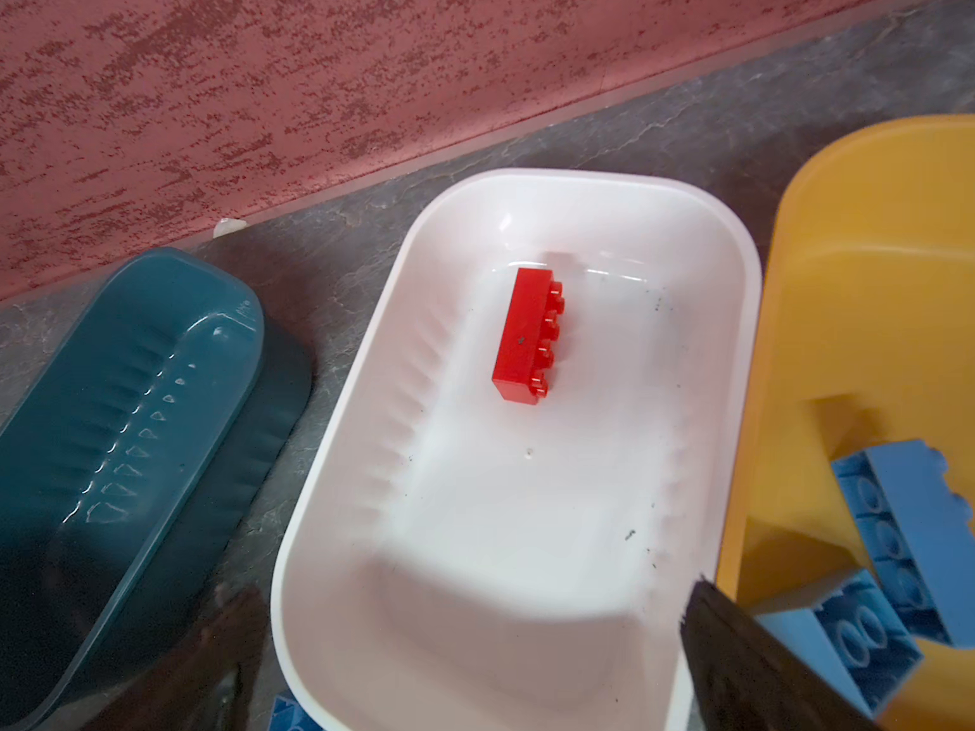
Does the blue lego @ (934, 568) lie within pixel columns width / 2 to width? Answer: yes
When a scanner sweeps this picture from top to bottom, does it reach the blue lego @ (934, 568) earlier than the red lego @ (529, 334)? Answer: no
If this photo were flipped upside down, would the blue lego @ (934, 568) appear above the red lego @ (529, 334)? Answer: yes
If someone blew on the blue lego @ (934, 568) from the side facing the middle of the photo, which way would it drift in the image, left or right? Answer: right
